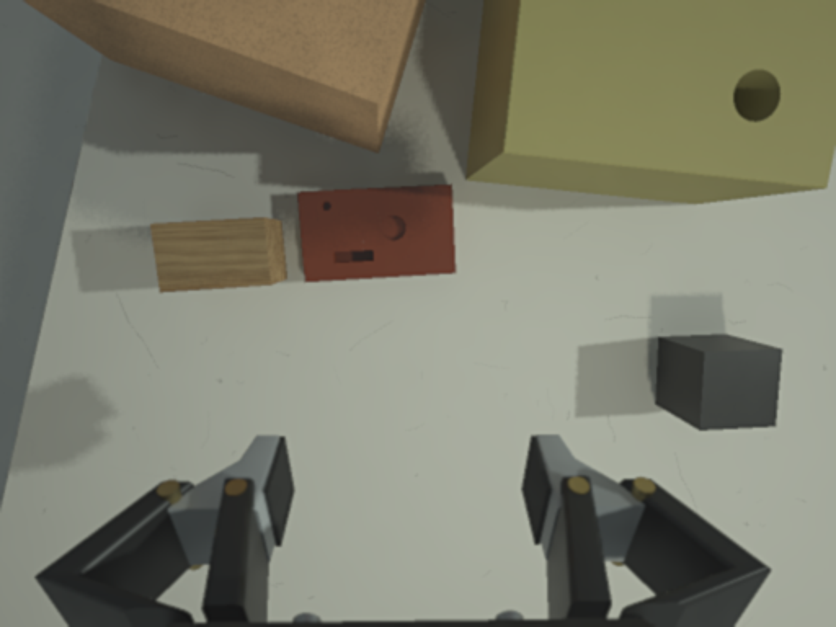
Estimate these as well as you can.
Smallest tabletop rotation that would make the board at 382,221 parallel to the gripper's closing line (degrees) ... 3°
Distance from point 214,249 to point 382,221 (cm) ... 8.0 centimeters
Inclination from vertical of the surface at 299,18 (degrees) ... 90°
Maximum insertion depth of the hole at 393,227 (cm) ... 0.3 centimeters
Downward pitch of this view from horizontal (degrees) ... 81°
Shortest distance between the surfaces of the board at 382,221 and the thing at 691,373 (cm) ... 12.2 centimeters
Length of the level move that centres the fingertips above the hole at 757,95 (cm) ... 17.4 centimeters
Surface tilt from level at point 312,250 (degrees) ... 0°
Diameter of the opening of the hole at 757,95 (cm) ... 1.9 centimeters
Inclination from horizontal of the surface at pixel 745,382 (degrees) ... 0°
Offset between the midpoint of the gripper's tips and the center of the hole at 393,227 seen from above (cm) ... 6.7 centimeters
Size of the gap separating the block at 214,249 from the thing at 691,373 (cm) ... 20.6 centimeters
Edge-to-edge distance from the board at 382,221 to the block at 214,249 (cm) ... 1.0 centimeters
